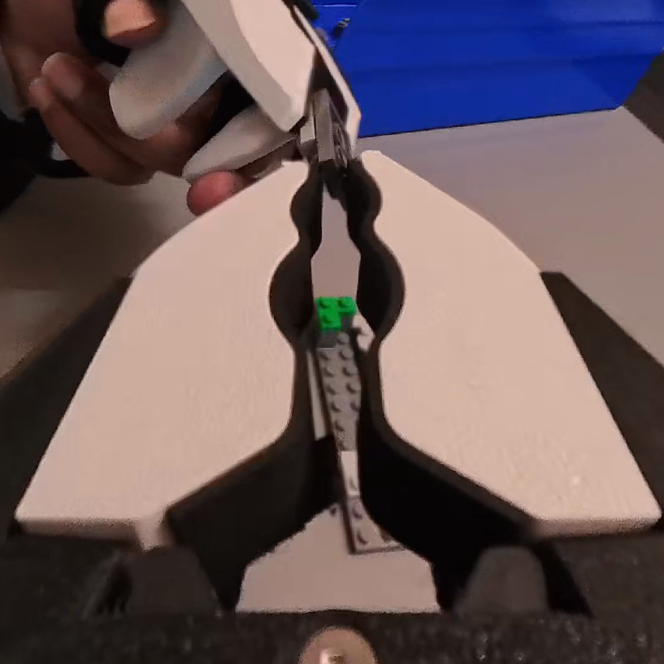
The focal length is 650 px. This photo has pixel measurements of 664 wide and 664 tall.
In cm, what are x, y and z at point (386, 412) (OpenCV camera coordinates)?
(0.6, 0.8, 7.8)

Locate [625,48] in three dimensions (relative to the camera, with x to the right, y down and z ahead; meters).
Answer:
(0.207, -0.201, 0.427)

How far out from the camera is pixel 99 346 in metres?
0.085

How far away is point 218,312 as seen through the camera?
90 mm

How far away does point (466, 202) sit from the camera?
1.201ft

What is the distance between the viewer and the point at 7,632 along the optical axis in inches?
2.42

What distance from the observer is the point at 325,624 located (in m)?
0.058

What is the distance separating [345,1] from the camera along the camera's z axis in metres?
0.504

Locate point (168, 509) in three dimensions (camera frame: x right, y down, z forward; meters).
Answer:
(-0.016, 0.016, 0.069)

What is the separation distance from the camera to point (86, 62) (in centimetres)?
21.8

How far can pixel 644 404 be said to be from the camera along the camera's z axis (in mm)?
78

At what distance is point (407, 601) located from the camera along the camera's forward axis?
221 mm
